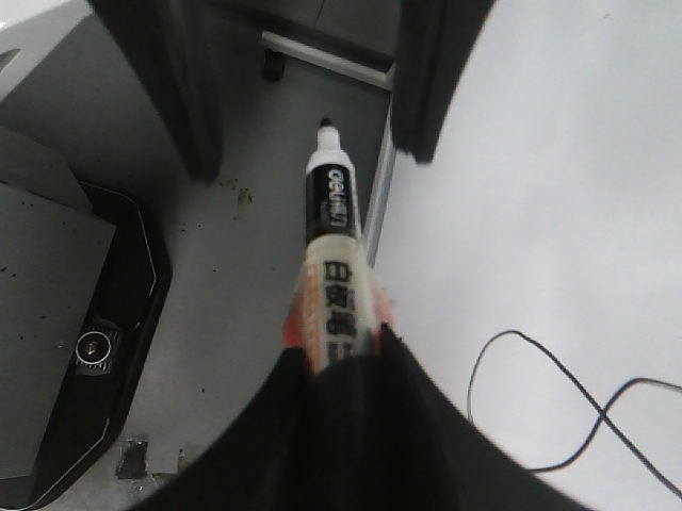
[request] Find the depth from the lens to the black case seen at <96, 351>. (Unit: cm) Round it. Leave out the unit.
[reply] 82
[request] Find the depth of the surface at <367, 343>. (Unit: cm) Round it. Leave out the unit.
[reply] 11
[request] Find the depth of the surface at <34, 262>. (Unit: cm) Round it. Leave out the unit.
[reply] 64
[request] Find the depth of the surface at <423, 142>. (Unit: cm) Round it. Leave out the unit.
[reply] 14
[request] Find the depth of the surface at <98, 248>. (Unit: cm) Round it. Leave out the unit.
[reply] 80
